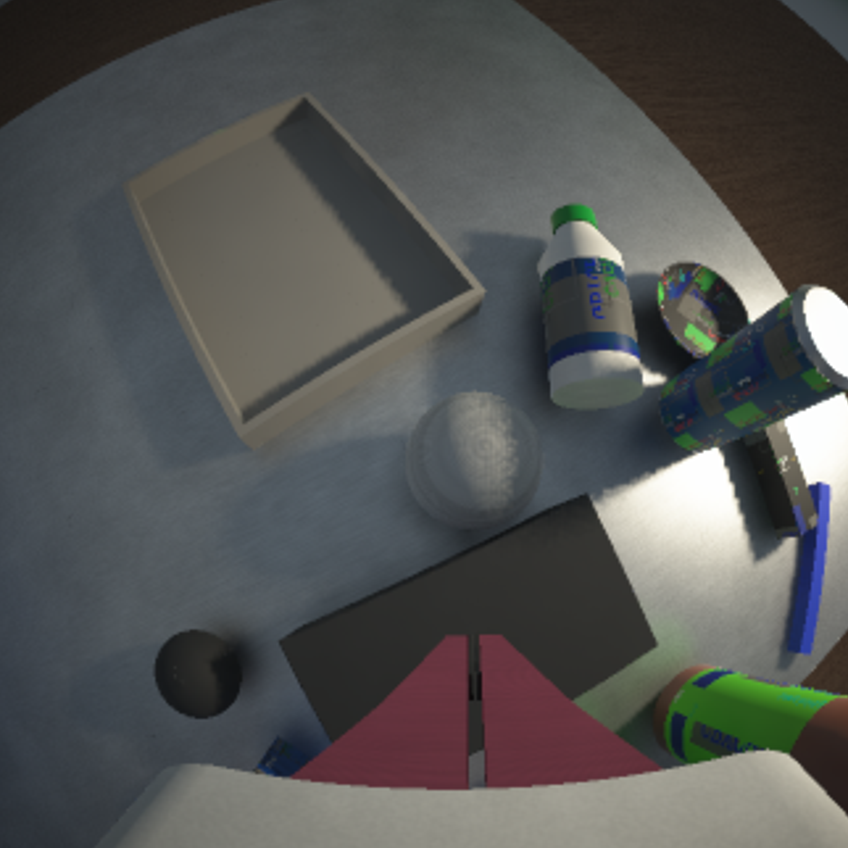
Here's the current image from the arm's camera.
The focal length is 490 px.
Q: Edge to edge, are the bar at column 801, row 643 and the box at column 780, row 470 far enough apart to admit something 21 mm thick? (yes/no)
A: No.
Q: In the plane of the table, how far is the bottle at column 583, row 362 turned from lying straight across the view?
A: 90 degrees.
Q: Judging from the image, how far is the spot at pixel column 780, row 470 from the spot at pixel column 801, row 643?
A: 123 mm.
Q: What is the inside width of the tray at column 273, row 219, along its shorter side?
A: 146 mm.
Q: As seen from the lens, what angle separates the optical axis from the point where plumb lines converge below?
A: 17 degrees.
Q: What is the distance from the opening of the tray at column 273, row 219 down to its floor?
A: 22 mm.
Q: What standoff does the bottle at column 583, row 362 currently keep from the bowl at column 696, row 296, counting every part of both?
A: 29 mm.
